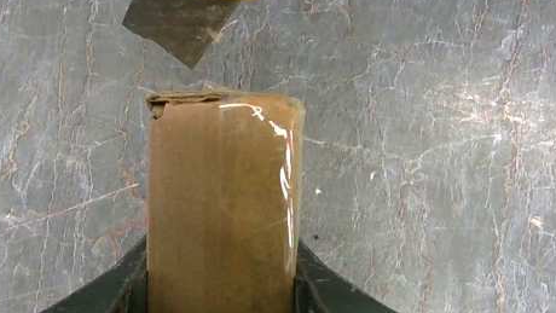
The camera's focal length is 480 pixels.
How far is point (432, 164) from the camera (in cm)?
21.7
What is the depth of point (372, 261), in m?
0.223
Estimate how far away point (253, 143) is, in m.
0.101
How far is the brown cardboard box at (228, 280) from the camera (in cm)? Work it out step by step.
Real size ≈ 3.1 cm
Edge pixels: (149, 278), (293, 282)
Size in pixels = √((293 - 149)² + (282 - 278)²) = 144 px
Depth = focal length · real size / size in pixels = 480 · 3.1 / 144 = 10.3 cm
